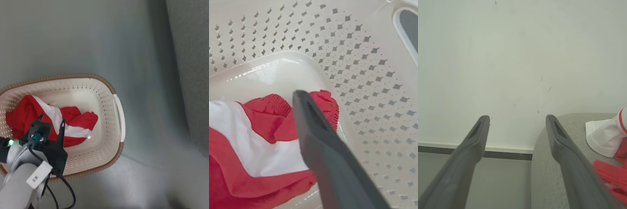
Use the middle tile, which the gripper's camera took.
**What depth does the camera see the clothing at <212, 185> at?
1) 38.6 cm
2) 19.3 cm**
2

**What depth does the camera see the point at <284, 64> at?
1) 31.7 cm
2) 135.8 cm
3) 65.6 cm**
1

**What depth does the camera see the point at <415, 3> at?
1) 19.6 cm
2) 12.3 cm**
1

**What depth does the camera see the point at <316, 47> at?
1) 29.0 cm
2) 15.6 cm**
1

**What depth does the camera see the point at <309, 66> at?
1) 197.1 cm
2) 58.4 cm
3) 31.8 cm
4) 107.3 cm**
3

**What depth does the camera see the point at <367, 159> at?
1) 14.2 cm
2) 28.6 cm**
2

